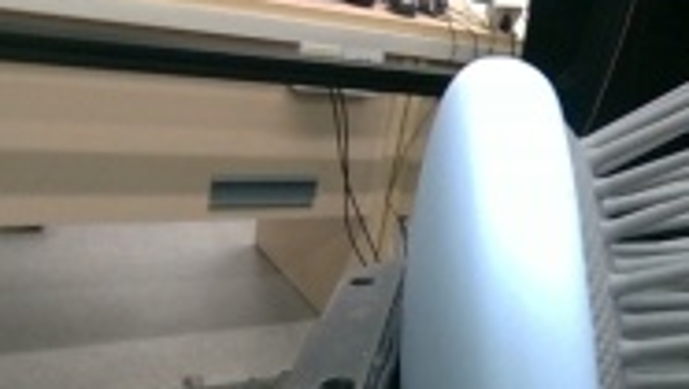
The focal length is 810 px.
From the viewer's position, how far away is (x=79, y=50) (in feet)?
3.452

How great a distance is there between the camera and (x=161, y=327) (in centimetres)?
180.4

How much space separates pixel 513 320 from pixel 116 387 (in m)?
1.618

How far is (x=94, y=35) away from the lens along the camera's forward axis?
1061mm

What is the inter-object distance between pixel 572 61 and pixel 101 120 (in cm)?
80.3

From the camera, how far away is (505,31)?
1720 mm

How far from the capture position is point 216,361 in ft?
5.611

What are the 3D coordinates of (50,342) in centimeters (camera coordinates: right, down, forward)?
(-56.8, 29.7, 168.8)

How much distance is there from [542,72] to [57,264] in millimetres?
1219

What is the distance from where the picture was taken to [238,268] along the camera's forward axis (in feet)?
6.968

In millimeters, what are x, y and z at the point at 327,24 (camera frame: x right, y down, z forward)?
(-20, -304, 1517)

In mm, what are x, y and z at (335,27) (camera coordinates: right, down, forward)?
(-7, -297, 1513)

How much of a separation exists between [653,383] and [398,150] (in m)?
1.602

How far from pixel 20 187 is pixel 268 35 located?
47.5cm

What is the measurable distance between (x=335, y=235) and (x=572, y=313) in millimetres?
1721

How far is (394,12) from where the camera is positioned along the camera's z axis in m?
1.639

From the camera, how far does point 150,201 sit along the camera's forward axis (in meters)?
1.527

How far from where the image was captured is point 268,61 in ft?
3.762
